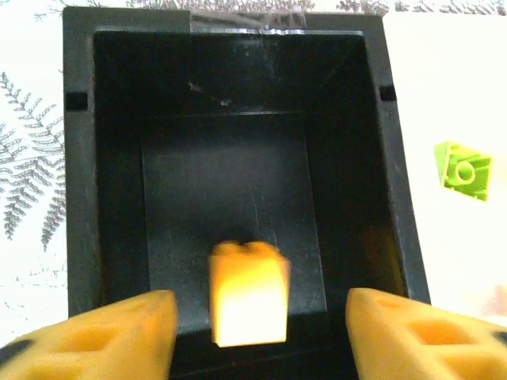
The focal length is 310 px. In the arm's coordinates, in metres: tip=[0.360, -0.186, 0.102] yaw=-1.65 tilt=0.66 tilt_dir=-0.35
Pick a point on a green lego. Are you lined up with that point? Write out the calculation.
Green lego: pixel (463, 169)
Going straight down, the gripper lands at: (232, 277)
Gap right in the picture ≈ 0.141 m
Gap up in the picture ≈ 0.061 m
Picture right, in the arm's axes = (cos(yaw), sin(yaw)) = (cos(-1.65), sin(-1.65)) = (-0.079, -0.997)
Picture up, in the arm's axes = (-sin(yaw), cos(yaw)) = (0.997, -0.079)
Move = gap right · picture right + gap up · picture up = 0.141 · (-0.079, -0.997) + 0.061 · (0.997, -0.079) = (0.050, -0.145) m
Target = tip + move = (0.360, -0.186) + (0.050, -0.145) = (0.410, -0.331) m
Distance to move = √(0.050² + (-0.145)²) = 0.153 m
Lined up (within 0.02 m)? 0.153 ≥ 0.02, so no
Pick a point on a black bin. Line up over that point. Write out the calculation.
Black bin: pixel (79, 198)
Going straight down, the gripper lands at: (232, 277)
Gap right in the picture ≈ -0.056 m
Gap up in the picture ≈ 0.032 m
Picture right, in the arm's axes = (cos(yaw), sin(yaw)) = (cos(-1.65), sin(-1.65)) = (-0.079, -0.997)
Picture up, in the arm's axes = (-sin(yaw), cos(yaw)) = (0.997, -0.079)
Move = gap right · picture right + gap up · picture up = -0.056 · (-0.079, -0.997) + 0.032 · (0.997, -0.079) = (0.036, 0.053) m
Target = tip + move = (0.360, -0.186) + (0.036, 0.053) = (0.396, -0.133) m
Distance to move = √(0.036² + 0.053²) = 0.064 m
Lined up before the move (within 0.02 m)? 0.064 ≥ 0.02, so no
